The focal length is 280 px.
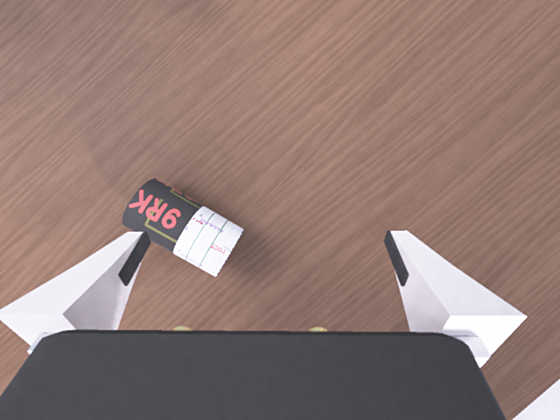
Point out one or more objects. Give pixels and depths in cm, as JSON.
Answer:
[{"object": "battery", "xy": [181, 226], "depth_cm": 15.3}]

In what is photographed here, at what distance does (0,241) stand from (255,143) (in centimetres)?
17.7

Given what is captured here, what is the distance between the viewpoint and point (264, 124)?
0.598ft

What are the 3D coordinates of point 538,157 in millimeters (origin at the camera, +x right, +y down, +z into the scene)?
(180, -37, 194)

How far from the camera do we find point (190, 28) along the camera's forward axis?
17.5cm

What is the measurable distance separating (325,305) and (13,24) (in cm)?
26.6

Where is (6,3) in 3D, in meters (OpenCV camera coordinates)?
(-0.165, -0.124, 0.168)

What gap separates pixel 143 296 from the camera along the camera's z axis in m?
0.19

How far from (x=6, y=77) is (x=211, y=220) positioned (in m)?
0.16

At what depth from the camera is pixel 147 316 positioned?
0.19m

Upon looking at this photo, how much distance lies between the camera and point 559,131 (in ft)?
0.63

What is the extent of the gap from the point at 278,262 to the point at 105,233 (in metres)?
0.12

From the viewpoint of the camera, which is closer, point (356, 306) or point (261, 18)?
point (261, 18)

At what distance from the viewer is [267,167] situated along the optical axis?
185mm

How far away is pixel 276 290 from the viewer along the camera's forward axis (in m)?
0.19

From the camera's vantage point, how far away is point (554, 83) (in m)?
0.19
